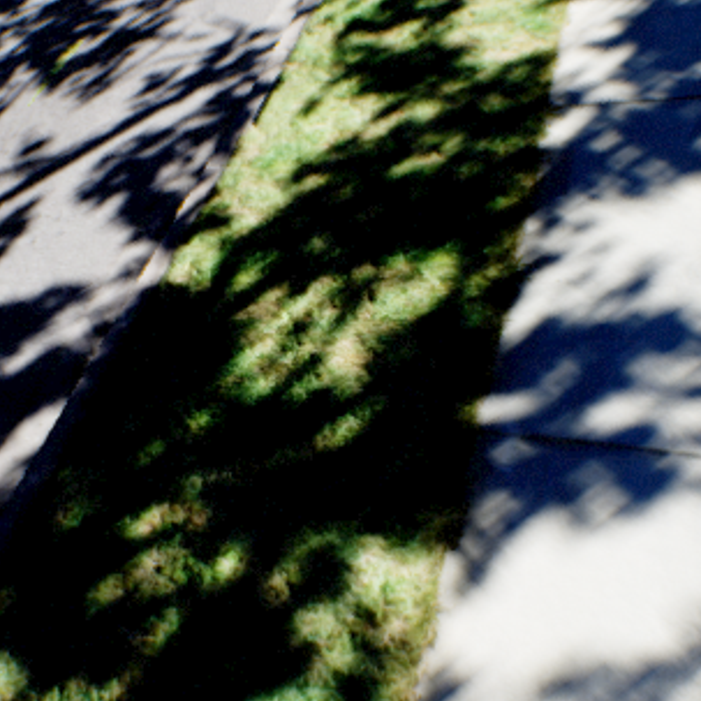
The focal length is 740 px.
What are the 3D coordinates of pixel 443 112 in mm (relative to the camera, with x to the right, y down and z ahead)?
(532, -1434, 4619)

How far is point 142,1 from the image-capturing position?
24.1ft

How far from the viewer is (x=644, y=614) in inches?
98.5

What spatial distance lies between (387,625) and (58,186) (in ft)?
14.0

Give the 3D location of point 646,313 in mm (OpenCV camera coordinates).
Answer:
(1234, -150, 3300)

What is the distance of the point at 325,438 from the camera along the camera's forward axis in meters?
3.23

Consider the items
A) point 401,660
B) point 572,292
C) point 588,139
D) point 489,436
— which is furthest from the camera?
point 588,139

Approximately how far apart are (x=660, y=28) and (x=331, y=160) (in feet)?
6.75

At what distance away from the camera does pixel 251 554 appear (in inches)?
116

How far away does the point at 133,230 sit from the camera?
15.8 feet

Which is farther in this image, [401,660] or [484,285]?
[484,285]

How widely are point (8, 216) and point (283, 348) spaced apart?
295 centimetres

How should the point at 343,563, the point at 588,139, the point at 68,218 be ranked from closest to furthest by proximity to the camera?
the point at 343,563 < the point at 588,139 < the point at 68,218

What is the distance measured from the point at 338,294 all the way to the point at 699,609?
2090 millimetres

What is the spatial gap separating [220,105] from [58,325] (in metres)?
2.25

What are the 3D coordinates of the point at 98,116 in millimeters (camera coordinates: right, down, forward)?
(-2098, -1918, 5981)

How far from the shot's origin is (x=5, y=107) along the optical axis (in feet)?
21.5

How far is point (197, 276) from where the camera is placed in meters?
4.16

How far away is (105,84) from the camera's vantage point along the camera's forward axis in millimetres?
6339

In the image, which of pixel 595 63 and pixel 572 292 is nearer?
pixel 572 292

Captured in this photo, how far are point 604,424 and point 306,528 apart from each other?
1.24m

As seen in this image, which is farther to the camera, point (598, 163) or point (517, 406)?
point (598, 163)

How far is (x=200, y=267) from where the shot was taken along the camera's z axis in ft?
13.8
